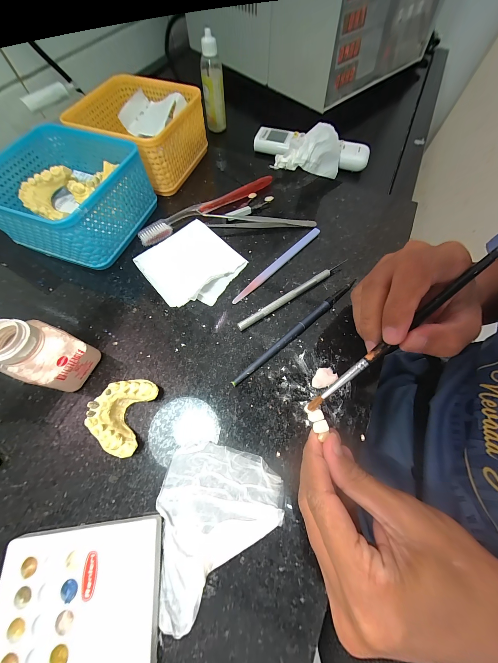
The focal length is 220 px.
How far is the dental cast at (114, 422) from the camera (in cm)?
17.5
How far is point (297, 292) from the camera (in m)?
0.227
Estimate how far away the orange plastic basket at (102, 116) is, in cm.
29.8
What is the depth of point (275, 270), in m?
0.247
